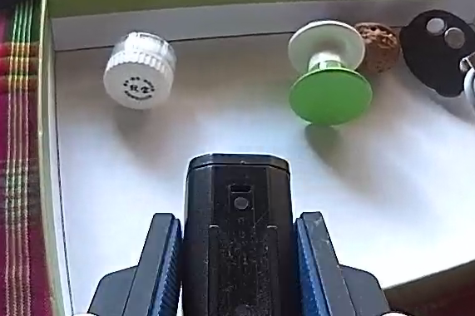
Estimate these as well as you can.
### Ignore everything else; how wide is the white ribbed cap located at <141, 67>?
2.6 cm

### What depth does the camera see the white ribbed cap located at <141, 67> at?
18.9 cm

